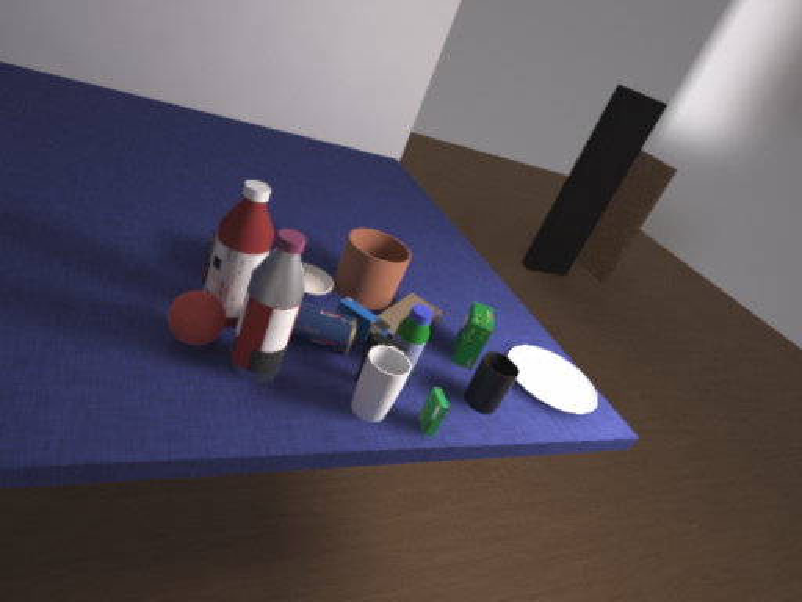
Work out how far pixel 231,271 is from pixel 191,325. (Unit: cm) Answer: 8.4 cm
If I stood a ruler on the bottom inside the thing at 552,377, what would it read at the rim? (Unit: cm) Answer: 1.0 cm
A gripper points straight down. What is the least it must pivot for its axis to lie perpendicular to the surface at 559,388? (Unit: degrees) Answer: 0 degrees
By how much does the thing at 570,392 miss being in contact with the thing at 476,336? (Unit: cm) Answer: 5.5 cm
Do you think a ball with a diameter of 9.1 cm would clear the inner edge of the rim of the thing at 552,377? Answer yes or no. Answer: yes
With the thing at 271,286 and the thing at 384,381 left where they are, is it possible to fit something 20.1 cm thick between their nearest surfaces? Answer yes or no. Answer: no
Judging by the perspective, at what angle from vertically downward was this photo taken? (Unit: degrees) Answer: 62 degrees
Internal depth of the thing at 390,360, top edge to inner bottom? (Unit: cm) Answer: 7.5 cm
